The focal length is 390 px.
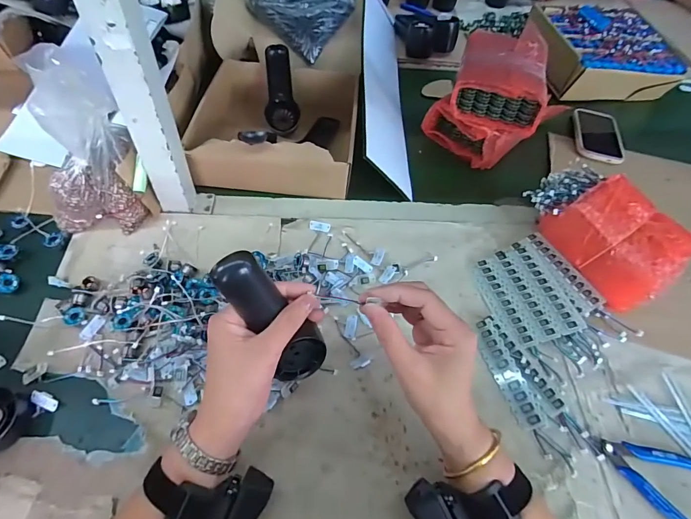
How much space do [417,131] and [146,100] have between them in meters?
0.481

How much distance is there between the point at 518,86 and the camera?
1.909 feet

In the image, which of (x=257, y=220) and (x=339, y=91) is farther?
(x=339, y=91)

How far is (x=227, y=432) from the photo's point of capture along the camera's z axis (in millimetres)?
327

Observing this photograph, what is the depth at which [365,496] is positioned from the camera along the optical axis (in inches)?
15.81

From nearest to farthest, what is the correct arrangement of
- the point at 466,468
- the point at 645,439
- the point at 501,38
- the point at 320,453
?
1. the point at 466,468
2. the point at 320,453
3. the point at 645,439
4. the point at 501,38

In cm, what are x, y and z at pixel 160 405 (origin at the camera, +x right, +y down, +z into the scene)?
(-19.7, 15.4, 41.7)

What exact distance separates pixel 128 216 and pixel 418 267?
403mm

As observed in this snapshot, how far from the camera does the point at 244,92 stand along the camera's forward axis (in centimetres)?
71.3

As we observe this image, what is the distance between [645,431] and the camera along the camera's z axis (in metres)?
0.464

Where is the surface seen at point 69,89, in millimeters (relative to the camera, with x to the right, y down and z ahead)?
(-349, -216, 473)

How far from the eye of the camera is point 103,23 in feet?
1.105

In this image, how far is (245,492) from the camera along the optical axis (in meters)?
0.344

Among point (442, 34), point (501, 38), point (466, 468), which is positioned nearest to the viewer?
point (466, 468)

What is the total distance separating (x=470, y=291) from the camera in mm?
539

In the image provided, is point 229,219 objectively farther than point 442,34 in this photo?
No

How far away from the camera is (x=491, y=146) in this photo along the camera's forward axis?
62.8cm

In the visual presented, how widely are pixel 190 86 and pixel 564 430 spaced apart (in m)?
0.712

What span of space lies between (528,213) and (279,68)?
0.482 meters

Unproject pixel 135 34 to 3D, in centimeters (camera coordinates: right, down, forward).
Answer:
(-20.0, -21.4, 35.5)

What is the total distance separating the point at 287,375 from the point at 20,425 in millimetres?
279

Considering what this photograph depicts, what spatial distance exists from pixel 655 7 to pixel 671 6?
0.129 feet

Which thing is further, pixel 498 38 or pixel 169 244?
pixel 498 38
